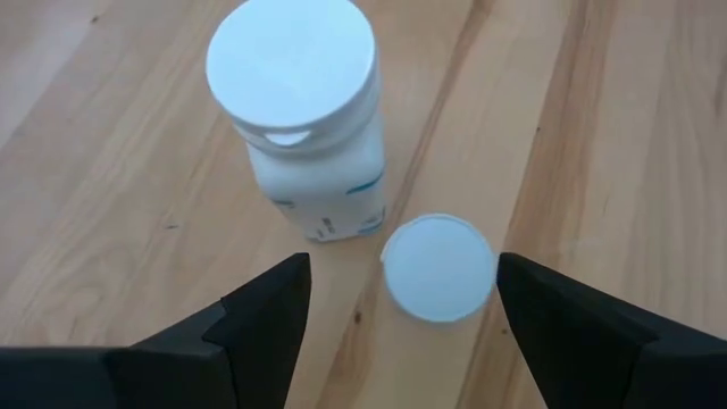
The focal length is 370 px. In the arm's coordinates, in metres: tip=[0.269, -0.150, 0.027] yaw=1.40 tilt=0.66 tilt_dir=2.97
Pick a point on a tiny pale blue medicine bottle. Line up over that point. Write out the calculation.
Tiny pale blue medicine bottle: at (437, 269)
Where the gripper would land: (400, 272)
Error right in the picture ≈ 0.008 m
Error up in the picture ≈ -0.003 m
Picture right, in the arm's axes = (cos(yaw), sin(yaw)) = (cos(1.40), sin(1.40)) = (0.170, 0.985)
Picture up, in the arm's axes = (-sin(yaw), cos(yaw)) = (-0.985, 0.170)
Move = error right · picture right + error up · picture up = 0.008 · (0.170, 0.985) + (-0.003) · (-0.985, 0.170) = (0.004, 0.007) m
Goal = tip + move = (0.269, -0.150) + (0.004, 0.007) = (0.273, -0.143) m
Distance to move = √(0.004² + 0.007²) = 0.008 m
Already lined up (within 0.02 m)? 0.008 < 0.02, so yes
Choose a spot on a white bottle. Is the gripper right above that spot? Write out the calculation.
White bottle: at (302, 114)
Where the gripper would land: (400, 272)
Error right in the picture ≈ -0.023 m
Error up in the picture ≈ 0.026 m
Picture right, in the arm's axes = (cos(yaw), sin(yaw)) = (cos(1.40), sin(1.40)) = (0.170, 0.985)
Picture up, in the arm's axes = (-sin(yaw), cos(yaw)) = (-0.985, 0.170)
Move = error right · picture right + error up · picture up = -0.023 · (0.170, 0.985) + 0.026 · (-0.985, 0.170) = (-0.030, -0.018) m
Goal = tip + move = (0.269, -0.150) + (-0.030, -0.018) = (0.239, -0.168) m
Distance to move = √((-0.030)² + (-0.018)²) = 0.035 m
Lined up (within 0.02 m)? 0.035 ≥ 0.02, so no
